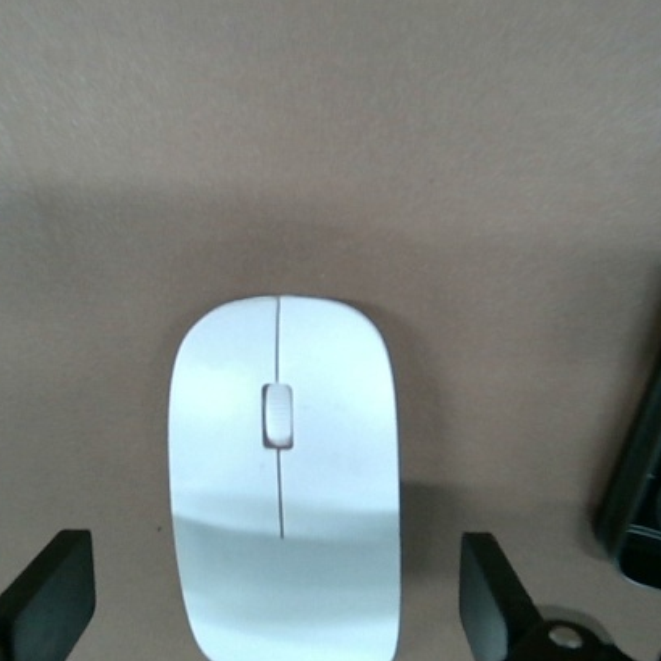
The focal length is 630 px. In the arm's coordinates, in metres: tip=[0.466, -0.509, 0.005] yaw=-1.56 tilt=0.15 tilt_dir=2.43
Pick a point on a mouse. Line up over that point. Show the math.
Mouse: at (284, 469)
Where the gripper would land: (277, 568)
Offset right in the image ~ 0.005 m
Offset up in the image ~ 0.034 m
Image right, in the arm's axes = (cos(yaw), sin(yaw)) = (cos(-1.56), sin(-1.56)) = (0.011, -1.000)
Image up, in the arm's axes = (-sin(yaw), cos(yaw)) = (1.000, 0.011)
Move = offset right * image right + offset up * image up = 0.005 * (0.011, -1.000) + 0.034 * (1.000, 0.011) = (0.034, -0.005) m
Target = tip + move = (0.466, -0.509) + (0.034, -0.005) = (0.500, -0.514) m
Distance to move = sqrt(0.034**2 + (-0.005)**2) = 0.034 m
Lined up before moving (within 0.02 m)? 0.034 >= 0.02, so no
